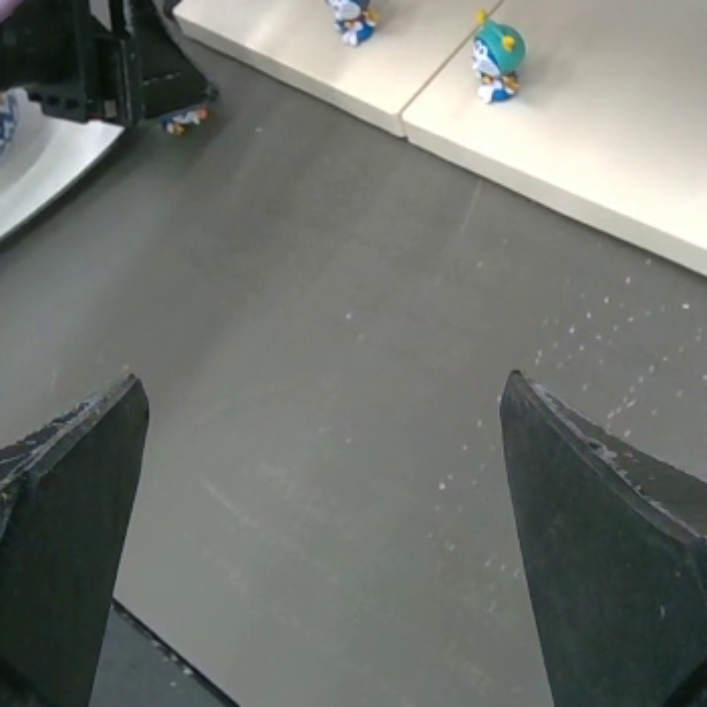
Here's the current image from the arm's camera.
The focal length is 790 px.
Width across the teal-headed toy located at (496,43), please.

Something like 1.1 in.

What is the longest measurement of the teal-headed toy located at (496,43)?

That's around 1.8 in.

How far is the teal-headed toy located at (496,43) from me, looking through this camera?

The depth is 16.6 in.

